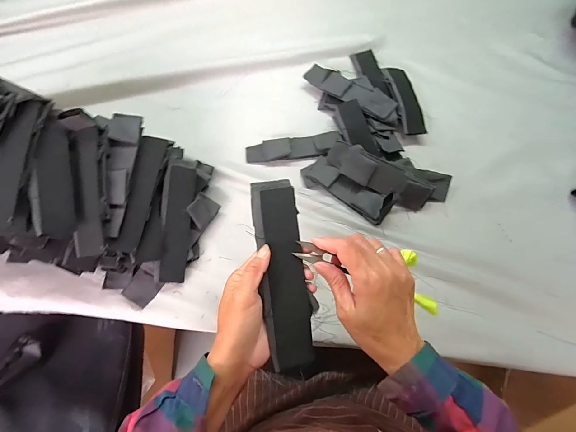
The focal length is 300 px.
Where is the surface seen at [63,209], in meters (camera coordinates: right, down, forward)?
(-0.306, -0.008, 0.412)

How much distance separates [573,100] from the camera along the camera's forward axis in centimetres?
61.1

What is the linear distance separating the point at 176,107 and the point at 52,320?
2.086 feet

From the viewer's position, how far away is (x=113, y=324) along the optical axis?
2.681 feet

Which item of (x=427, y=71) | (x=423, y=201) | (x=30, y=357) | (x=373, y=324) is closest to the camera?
(x=373, y=324)

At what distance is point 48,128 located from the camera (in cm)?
43.2

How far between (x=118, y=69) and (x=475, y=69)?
0.846m

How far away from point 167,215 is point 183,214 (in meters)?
0.023

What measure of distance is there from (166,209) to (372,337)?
14.15 inches

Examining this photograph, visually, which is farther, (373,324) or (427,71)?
(427,71)

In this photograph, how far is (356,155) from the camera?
1.651 ft

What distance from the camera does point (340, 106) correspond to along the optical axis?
1.907ft

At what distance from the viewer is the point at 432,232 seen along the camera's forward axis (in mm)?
510

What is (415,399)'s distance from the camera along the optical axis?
264 mm

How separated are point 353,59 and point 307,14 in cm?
25.6

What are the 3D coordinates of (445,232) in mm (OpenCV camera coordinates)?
(263, 28, 506)

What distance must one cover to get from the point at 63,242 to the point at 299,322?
1.142ft

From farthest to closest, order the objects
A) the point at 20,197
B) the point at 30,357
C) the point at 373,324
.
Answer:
the point at 30,357 > the point at 20,197 > the point at 373,324

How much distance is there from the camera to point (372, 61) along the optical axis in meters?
0.661

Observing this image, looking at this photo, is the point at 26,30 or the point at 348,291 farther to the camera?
the point at 26,30

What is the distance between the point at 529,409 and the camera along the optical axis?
19.88 inches

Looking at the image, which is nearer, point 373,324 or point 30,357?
point 373,324

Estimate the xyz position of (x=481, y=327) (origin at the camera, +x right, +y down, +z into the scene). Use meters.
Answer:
(0.280, 0.162, 0.437)
